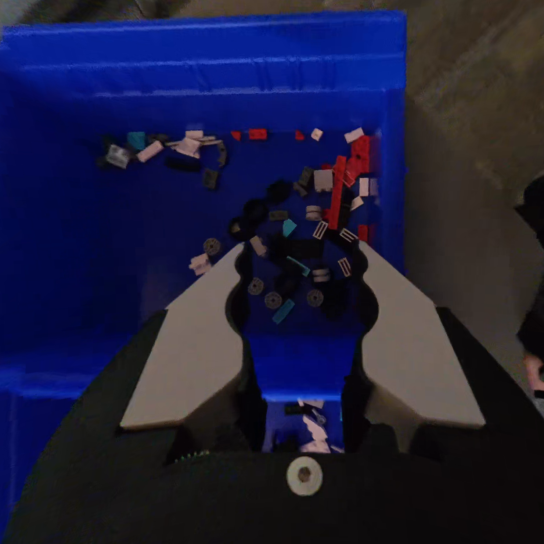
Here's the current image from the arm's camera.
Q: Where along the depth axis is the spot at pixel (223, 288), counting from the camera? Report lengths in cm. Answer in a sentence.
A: Relative to the camera, the spot at pixel (223, 288) sits at a depth of 10.4 cm.
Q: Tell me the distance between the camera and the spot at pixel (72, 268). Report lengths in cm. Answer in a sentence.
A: The range from the camera to the spot at pixel (72, 268) is 27.9 cm.
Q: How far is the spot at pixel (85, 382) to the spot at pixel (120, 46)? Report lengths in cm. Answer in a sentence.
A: The distance from the spot at pixel (85, 382) to the spot at pixel (120, 46) is 20.8 cm.
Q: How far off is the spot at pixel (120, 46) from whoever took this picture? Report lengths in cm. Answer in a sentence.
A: The spot at pixel (120, 46) is at a depth of 20.2 cm.
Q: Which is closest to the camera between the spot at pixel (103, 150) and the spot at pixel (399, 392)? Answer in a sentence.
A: Looking at the spot at pixel (103, 150) and the spot at pixel (399, 392), the camera sits closer to the spot at pixel (399, 392).
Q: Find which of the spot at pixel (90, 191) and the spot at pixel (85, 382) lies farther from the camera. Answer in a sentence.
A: Of the spot at pixel (90, 191) and the spot at pixel (85, 382), the one farther from the camera is the spot at pixel (90, 191).
